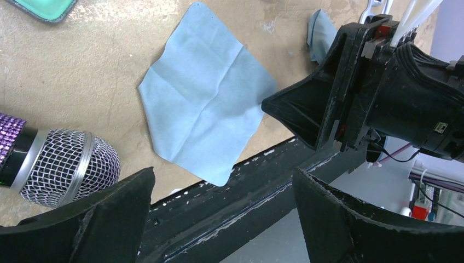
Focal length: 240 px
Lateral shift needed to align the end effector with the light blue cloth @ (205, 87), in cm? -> 2.0 centimeters left
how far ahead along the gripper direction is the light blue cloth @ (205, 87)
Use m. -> 0.100 meters
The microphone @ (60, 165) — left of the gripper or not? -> Yes
